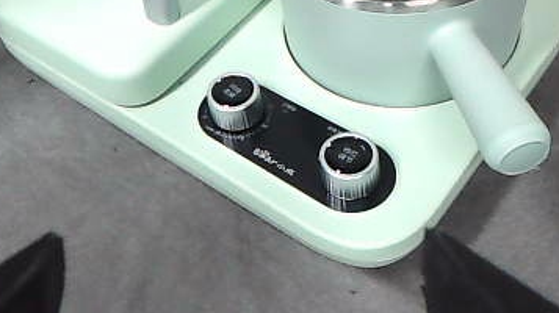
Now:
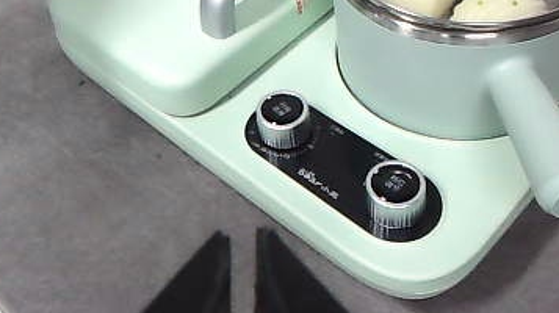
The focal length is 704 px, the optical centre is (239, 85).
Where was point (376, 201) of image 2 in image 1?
[331, 174]
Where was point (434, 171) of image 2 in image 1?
[386, 139]
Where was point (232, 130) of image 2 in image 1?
[185, 116]
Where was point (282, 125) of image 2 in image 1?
[234, 107]
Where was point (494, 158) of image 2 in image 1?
[442, 122]
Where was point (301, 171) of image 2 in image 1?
[256, 151]
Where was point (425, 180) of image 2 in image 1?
[377, 149]
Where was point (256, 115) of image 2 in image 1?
[207, 99]
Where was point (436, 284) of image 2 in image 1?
[395, 249]
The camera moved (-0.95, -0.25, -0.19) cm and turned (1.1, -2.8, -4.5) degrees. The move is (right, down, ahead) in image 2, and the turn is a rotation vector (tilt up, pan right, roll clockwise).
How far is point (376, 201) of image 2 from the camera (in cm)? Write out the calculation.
Match in image 1: (331, 174)
Lens distortion: small
With the camera's turn undone = (331, 174) rotated by (-1.1, 2.8, 4.5) degrees = (359, 197)
Shift in x = 359 - 376 = -17 px
Pixels from centre = 359 - 239 = 120 px
Depth = (focal length · move right - pixels from centre · move ahead) / shift = (704 · (-0.95) - 120 · (-0.19)) / (-17) = (-668.8 - (-22.8)) / (-17) = -646 / (-17) = 38.0 cm
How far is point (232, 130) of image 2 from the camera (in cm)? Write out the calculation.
Match in image 1: (185, 116)
Lens distortion: small
With the camera's turn undone = (185, 116) rotated by (-1.1, 2.8, 4.5) degrees = (217, 126)
Shift in x = 217 - 232 = -15 px
Pixels from centre = 217 - 239 = -22 px
Depth = (focal length · move right - pixels from centre · move ahead) / shift = (704 · (-0.95) - (-22) · (-0.19)) / (-15) = (-668.8 - 4.18) / (-15) = -672.98 / (-15) = 44.9 cm
